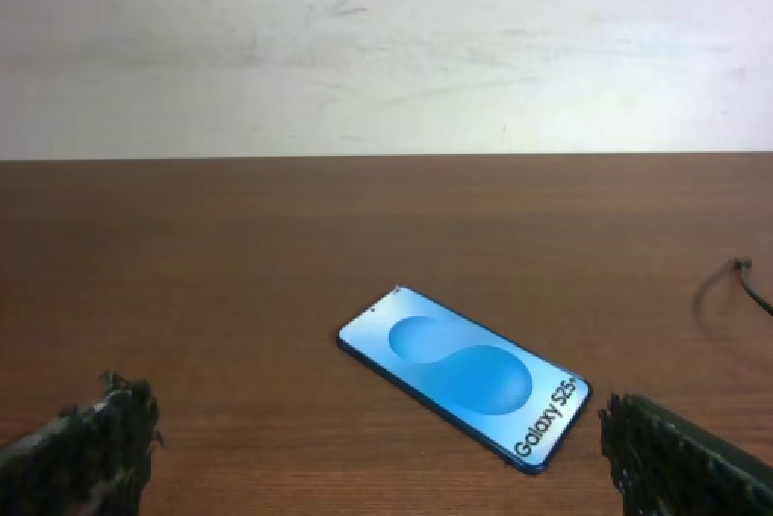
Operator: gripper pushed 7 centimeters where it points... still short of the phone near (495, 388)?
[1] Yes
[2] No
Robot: [1] Yes
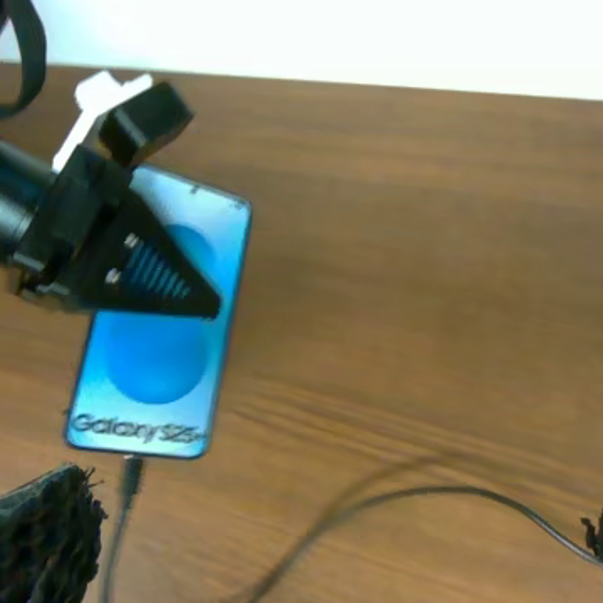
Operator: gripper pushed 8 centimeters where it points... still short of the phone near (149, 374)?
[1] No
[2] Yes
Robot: [2] Yes
